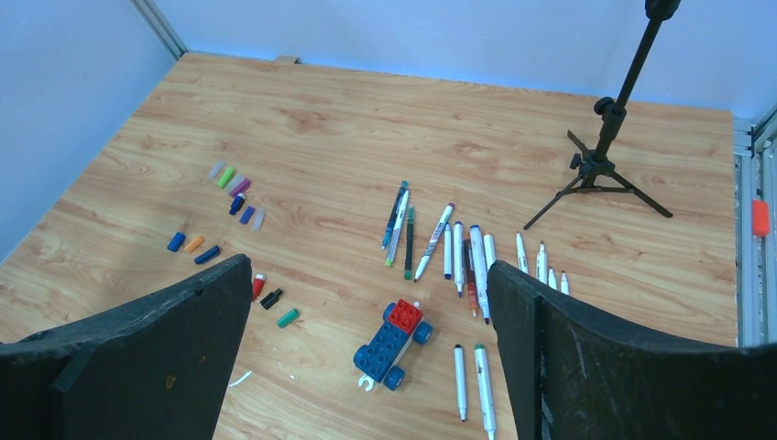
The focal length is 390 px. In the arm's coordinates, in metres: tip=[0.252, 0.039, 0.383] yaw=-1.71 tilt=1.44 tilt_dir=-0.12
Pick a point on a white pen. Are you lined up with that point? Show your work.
White pen: pixel (481, 359)
Spot straight below the gripper: (434, 400)
Gap right in the image ≈ 0.060 m
Gap up in the image ≈ 0.042 m
Image right, in the arm's axes = (cos(yaw), sin(yaw)) = (cos(-1.71), sin(-1.71)) = (-0.139, -0.990)
Image up, in the arm's axes = (-sin(yaw), cos(yaw)) = (0.990, -0.139)
Move = gap right * image right + gap up * image up = 0.060 * (-0.139, -0.990) + 0.042 * (0.990, -0.139) = (0.033, -0.065) m
New position = tip + move = (0.252, 0.039) + (0.033, -0.065) = (0.285, -0.026) m
Distance to move = sqrt(0.033^2 + (-0.065)^2) = 0.073 m
Lined up (within 0.02 m)? 0.073 >= 0.02, so no
